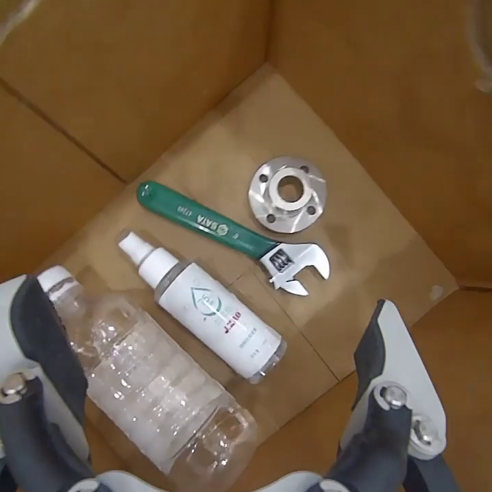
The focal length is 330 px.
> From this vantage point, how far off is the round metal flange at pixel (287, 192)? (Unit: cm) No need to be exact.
around 25 cm
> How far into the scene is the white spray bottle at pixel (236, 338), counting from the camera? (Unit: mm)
around 221 mm
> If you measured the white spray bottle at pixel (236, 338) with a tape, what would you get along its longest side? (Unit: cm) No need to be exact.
around 14 cm
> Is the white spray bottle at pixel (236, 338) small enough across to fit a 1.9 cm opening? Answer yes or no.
no
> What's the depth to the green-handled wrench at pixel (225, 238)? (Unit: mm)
around 244 mm
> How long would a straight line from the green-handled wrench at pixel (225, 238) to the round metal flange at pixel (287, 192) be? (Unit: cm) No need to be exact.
around 6 cm
